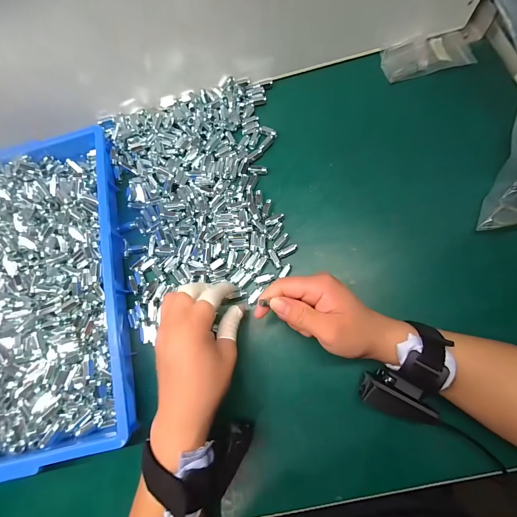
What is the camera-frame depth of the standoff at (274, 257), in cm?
34.2
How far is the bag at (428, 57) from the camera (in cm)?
39.7
